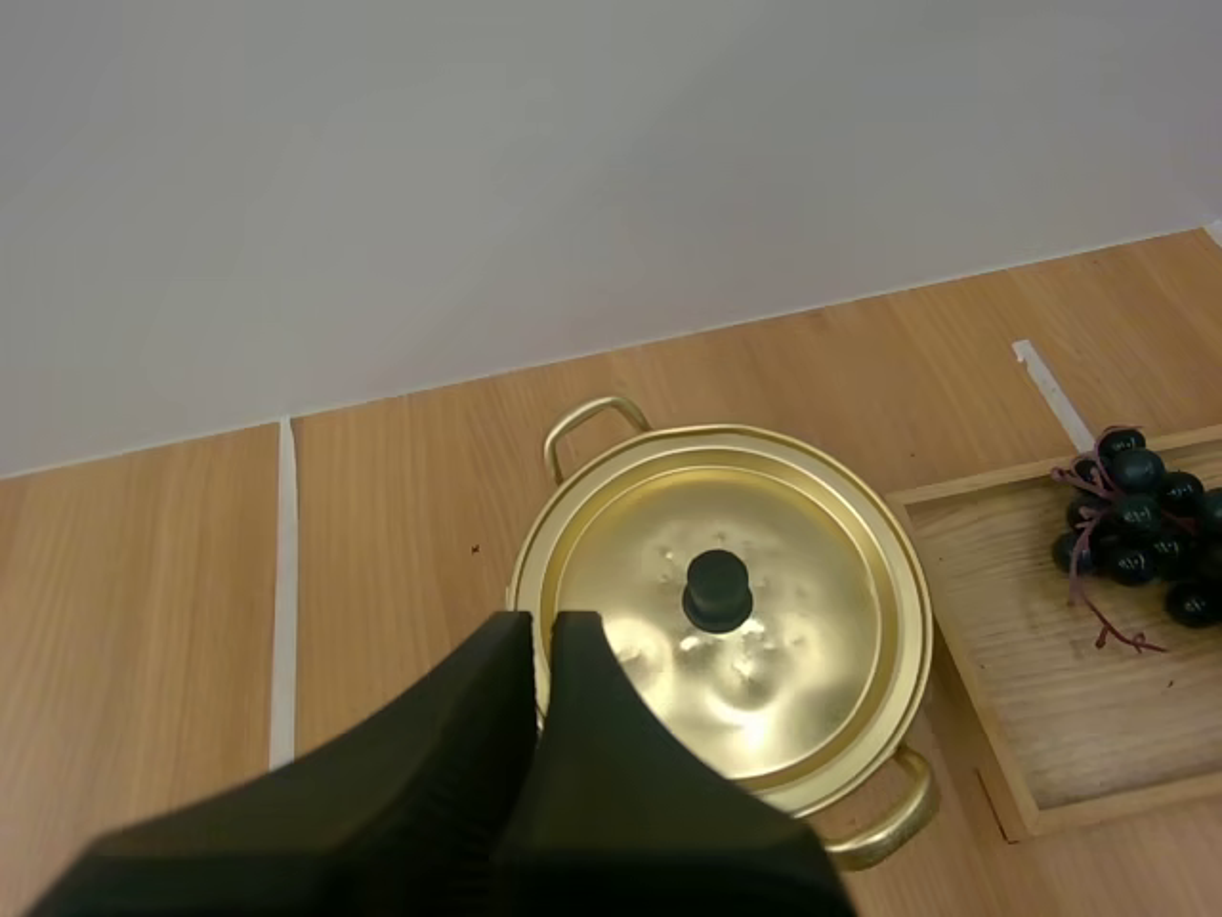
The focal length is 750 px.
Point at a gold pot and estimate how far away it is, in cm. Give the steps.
Pixel: (753, 581)
Edges: (543, 512), (917, 703)
Span in pixels = √((917 − 543)² + (703 − 512)²) = 420 px
Real span ≈ 16.9 cm
Distance = focal length × real span / span in pixels = 750 × 16.9 / 420 = 30.2 cm
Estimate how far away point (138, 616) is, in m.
0.403
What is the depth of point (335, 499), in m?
0.432
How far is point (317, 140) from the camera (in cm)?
31.7
